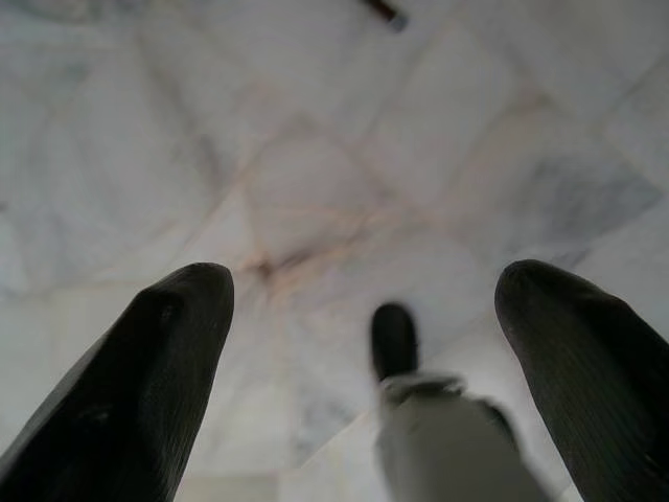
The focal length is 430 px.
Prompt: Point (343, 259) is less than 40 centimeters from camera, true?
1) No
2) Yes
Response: 1

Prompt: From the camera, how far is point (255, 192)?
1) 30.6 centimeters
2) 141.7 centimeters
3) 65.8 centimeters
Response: 3

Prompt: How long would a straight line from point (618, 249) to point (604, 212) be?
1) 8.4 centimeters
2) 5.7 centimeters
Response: 2

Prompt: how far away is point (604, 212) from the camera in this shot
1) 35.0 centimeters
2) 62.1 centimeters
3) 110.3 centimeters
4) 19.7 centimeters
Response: 2

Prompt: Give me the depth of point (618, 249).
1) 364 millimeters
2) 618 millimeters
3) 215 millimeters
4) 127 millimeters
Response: 2

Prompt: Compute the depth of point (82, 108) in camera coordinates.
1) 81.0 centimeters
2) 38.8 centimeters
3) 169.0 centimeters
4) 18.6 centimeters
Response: 1

